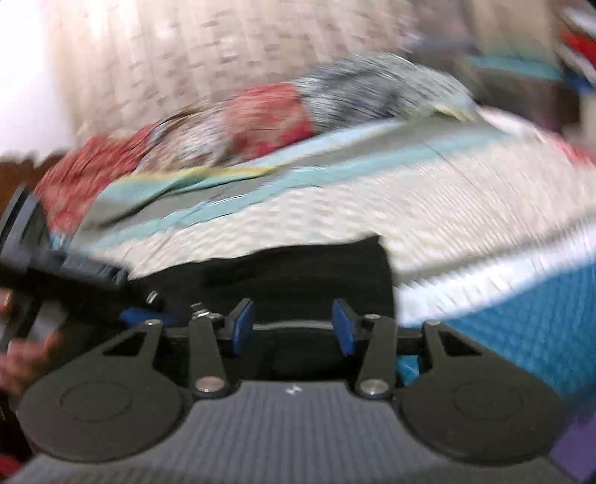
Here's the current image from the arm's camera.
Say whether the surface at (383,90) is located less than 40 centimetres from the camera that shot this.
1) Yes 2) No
2
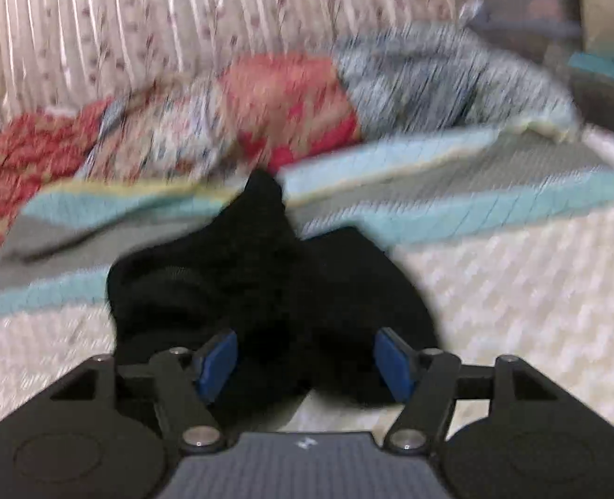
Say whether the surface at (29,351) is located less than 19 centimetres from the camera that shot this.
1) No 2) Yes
1
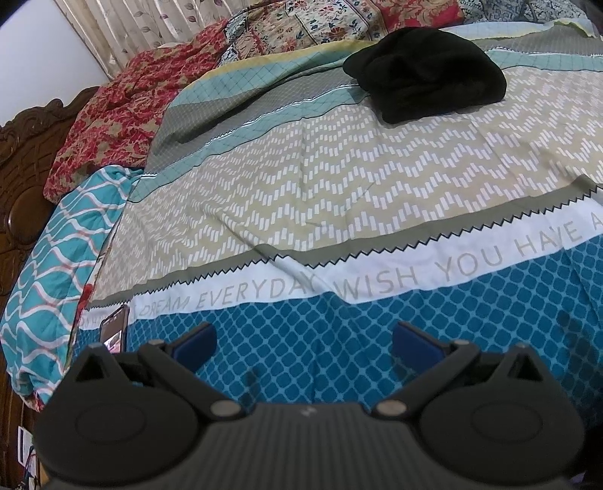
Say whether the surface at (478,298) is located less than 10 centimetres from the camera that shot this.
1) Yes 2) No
2
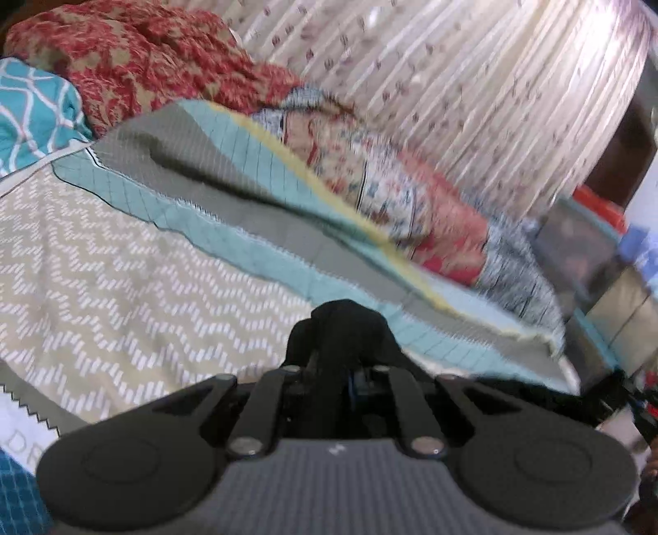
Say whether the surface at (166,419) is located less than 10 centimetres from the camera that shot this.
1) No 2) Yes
2
